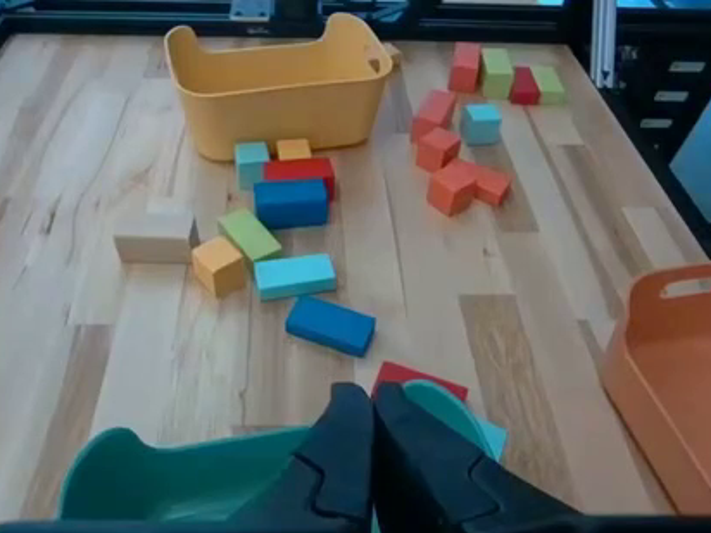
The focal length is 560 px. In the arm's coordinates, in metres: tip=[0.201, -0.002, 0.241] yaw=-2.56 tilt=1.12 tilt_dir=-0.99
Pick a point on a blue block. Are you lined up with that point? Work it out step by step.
Blue block: pixel (321, 321)
Where the gripper would land, going straight down: below the image
Gap right in the image ≈ -0.006 m
Gap up in the image ≈ 0.217 m
Image right, in the arm's axes = (cos(yaw), sin(yaw)) = (cos(-2.56), sin(-2.56)) = (-0.836, -0.549)
Image up, in the arm's axes = (-sin(yaw), cos(yaw)) = (0.549, -0.836)
Move = gap right × image right + gap up × image up = -0.006 × (-0.836, -0.549) + 0.217 × (0.549, -0.836) = (0.124, -0.178) m
Target = tip + move = (0.201, -0.002) + (0.124, -0.178) = (0.325, -0.180) m
Length of the move = √(0.124² + (-0.178)²) = 0.217 m
Lined up (within 0.02 m)? 0.217 ≥ 0.02, so no
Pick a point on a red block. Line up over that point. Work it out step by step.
Red block: pixel (295, 169)
Where the gripper would land, going straight down: below the image
Gap right in the image ≈ -0.028 m
Gap up in the image ≈ 0.375 m
Image right, in the arm's axes = (cos(yaw), sin(yaw)) = (cos(-2.56), sin(-2.56)) = (-0.836, -0.549)
Image up, in the arm's axes = (-sin(yaw), cos(yaw)) = (0.549, -0.836)
Move = gap right × image right + gap up × image up = -0.028 × (-0.836, -0.549) + 0.375 × (0.549, -0.836) = (0.229, -0.298) m
Target = tip + move = (0.201, -0.002) + (0.229, -0.298) = (0.430, -0.300) m
Length of the move = √(0.229² + (-0.298)²) = 0.376 m
Already lined up (within 0.02 m)? 0.376 ≥ 0.02, so no
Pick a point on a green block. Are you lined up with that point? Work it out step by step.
Green block: pixel (242, 226)
Where the gripper would land, going straight down: below the image
Gap right in the image ≈ -0.072 m
Gap up in the image ≈ 0.315 m
Image right, in the arm's axes = (cos(yaw), sin(yaw)) = (cos(-2.56), sin(-2.56)) = (-0.836, -0.549)
Image up, in the arm's axes = (-sin(yaw), cos(yaw)) = (0.549, -0.836)
Move = gap right × image right + gap up × image up = -0.072 × (-0.836, -0.549) + 0.315 × (0.549, -0.836) = (0.233, -0.224) m
Target = tip + move = (0.201, -0.002) + (0.233, -0.224) = (0.434, -0.226) m
Length of the move = √(0.233² + (-0.224)²) = 0.323 m
Lined up (within 0.02 m)? 0.323 ≥ 0.02, so no
